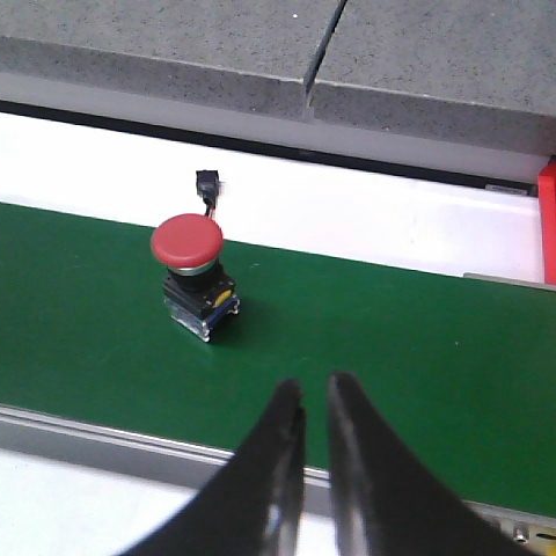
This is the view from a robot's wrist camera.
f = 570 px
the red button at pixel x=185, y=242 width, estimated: 3.6 centimetres
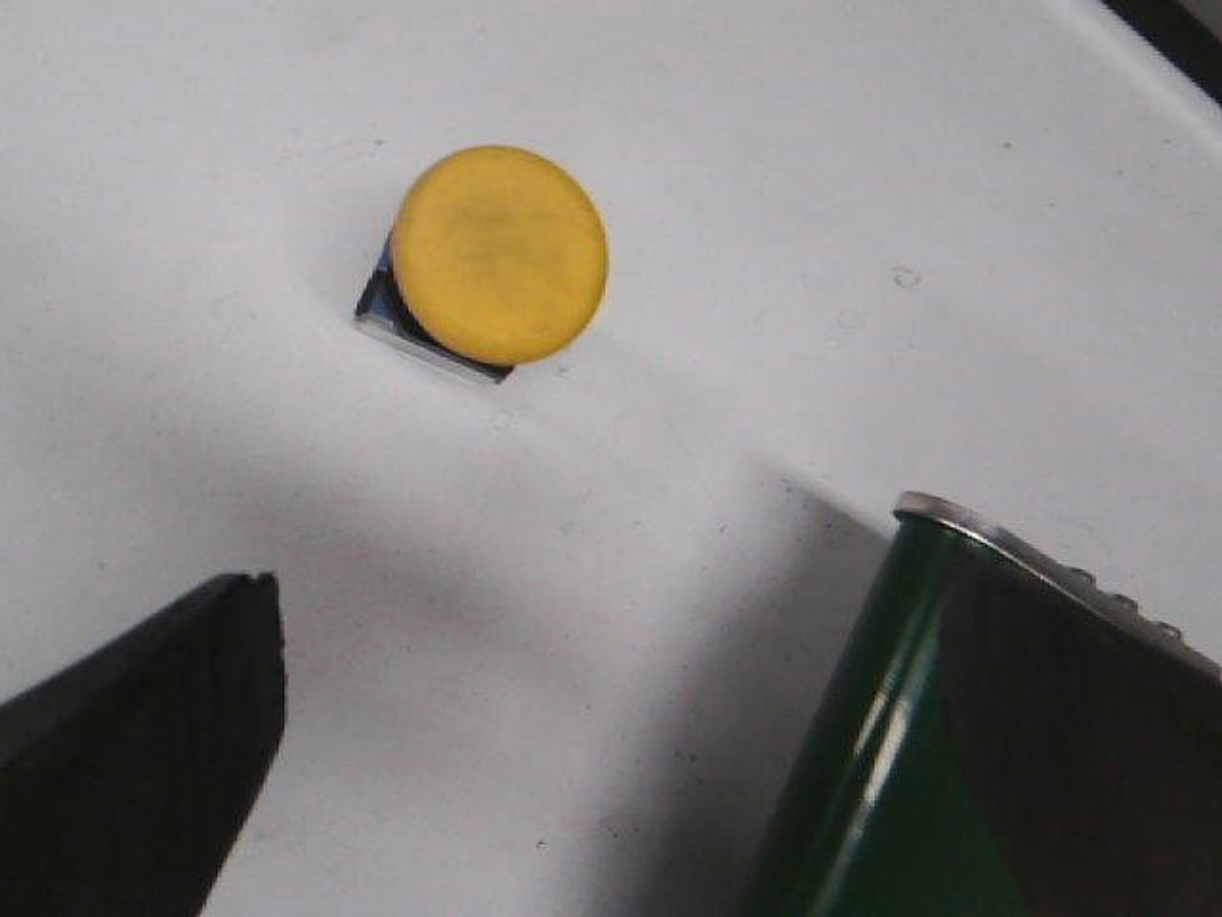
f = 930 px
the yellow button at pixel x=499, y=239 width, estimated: 3.8 centimetres
